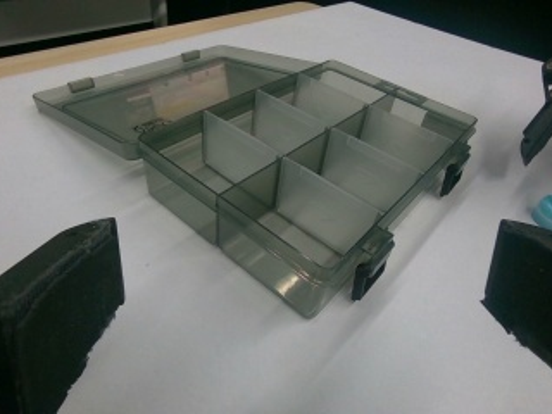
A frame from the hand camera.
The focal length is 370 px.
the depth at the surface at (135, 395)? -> 145mm
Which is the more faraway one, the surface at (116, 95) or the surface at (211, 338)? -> The surface at (116, 95)
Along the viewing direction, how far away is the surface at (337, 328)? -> 178mm
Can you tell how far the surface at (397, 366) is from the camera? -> 168mm
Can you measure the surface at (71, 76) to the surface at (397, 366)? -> 348mm
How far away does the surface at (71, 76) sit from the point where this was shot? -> 334mm
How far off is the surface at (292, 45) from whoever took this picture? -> 455mm
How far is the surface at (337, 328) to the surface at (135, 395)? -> 92mm
